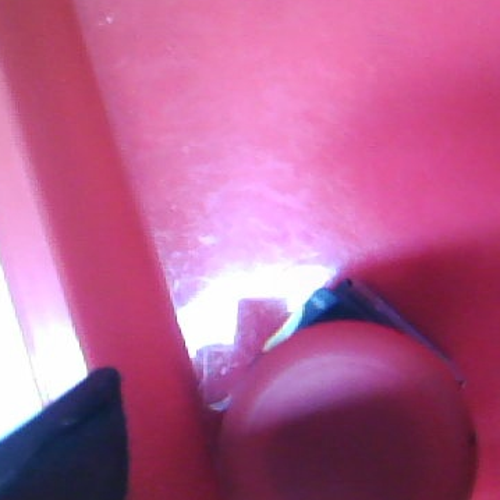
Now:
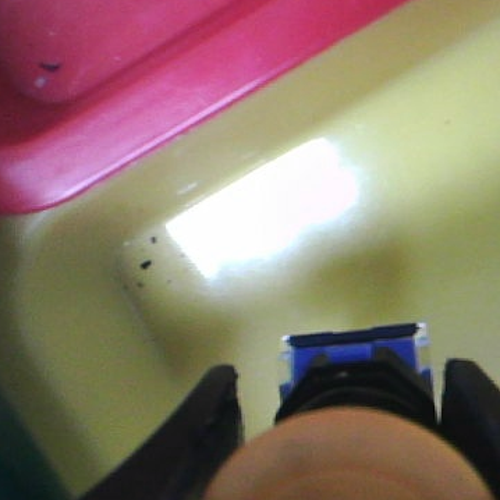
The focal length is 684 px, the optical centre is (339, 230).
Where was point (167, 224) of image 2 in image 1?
out of view
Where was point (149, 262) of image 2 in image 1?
out of view
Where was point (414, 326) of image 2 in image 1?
moved
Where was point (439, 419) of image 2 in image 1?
on the gripper
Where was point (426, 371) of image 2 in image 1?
moved
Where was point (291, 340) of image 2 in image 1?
moved
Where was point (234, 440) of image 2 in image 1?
on the gripper
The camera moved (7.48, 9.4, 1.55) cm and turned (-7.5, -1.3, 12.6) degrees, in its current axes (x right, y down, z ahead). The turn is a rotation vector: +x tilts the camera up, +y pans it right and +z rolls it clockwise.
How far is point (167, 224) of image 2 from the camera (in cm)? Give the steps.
In image 1: out of view, so can't triangulate
Estimated depth: about 17.4 cm
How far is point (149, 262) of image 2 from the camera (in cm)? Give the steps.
In image 1: out of view, so can't triangulate
Estimated depth: about 17.6 cm
